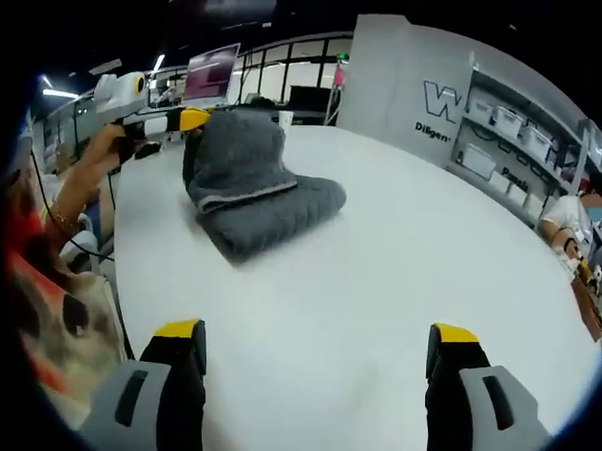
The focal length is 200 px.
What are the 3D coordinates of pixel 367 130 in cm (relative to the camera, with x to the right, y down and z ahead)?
(92.0, -134.9, 250.4)

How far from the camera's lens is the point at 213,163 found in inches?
8.96

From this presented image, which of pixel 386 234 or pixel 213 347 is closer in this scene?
pixel 213 347

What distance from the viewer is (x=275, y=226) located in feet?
0.715

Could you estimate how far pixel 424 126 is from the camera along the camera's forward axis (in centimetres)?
201.3

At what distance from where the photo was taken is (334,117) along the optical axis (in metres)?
2.619

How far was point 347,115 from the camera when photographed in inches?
99.58

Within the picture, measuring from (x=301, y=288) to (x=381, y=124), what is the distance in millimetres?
2832

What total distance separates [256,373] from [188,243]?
0.547 ft

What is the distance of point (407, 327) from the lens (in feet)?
0.513

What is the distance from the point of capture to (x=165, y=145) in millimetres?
583

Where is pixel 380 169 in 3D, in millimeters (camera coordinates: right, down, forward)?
(234, -168, 547)

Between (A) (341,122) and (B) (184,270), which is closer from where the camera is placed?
(B) (184,270)

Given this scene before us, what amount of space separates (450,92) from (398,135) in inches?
39.63

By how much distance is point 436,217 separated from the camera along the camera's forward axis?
1.149 ft

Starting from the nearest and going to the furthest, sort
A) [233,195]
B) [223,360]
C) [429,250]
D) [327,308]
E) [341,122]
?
[223,360] → [327,308] → [233,195] → [429,250] → [341,122]

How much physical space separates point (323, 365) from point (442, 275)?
7.86 inches

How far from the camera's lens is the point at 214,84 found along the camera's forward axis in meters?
0.570

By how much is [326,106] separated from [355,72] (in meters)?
0.788

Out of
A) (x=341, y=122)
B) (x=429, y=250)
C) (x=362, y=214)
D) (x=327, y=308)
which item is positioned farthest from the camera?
(x=341, y=122)

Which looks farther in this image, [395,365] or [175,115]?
[175,115]

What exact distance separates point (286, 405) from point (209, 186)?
0.243 meters

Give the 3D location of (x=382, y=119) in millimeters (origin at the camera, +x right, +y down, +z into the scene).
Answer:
(1094, -1469, 2313)
